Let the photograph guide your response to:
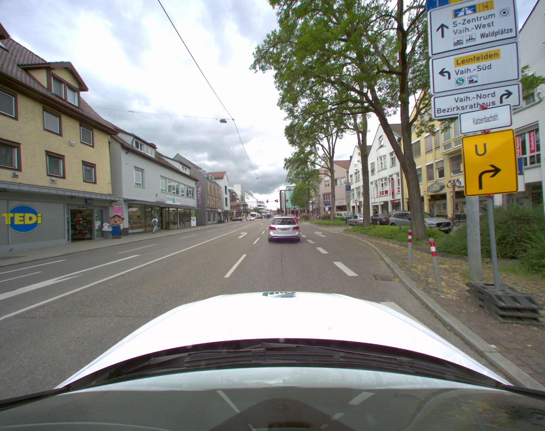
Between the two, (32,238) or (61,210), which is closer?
(32,238)

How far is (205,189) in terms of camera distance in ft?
130

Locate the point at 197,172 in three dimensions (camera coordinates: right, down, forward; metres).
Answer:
(-15.04, -7.83, 38.99)

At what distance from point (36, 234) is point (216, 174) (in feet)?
148

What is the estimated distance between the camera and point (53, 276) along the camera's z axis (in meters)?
5.60

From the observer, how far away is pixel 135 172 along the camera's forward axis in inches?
795

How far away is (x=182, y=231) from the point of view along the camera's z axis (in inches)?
921

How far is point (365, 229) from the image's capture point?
47.5 ft

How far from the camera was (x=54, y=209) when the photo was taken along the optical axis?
1259 centimetres

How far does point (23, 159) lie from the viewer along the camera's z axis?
1119 cm

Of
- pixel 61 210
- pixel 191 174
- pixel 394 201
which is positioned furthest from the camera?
pixel 191 174

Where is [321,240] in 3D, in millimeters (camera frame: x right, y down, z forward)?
(2599, 1508, 11744)

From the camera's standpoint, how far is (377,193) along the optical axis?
3624cm

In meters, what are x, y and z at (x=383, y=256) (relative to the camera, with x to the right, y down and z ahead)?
(3.62, 1.40, 6.91)

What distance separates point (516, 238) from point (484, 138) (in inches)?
159

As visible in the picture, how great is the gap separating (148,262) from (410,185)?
1156cm

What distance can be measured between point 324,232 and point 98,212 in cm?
1845

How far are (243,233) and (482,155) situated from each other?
50.7 ft

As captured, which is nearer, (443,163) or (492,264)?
(492,264)

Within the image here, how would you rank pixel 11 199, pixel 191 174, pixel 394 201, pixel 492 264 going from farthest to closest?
pixel 191 174, pixel 394 201, pixel 11 199, pixel 492 264

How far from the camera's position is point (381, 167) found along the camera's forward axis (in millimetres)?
33403

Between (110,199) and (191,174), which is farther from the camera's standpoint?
(191,174)

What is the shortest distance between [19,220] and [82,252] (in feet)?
12.7
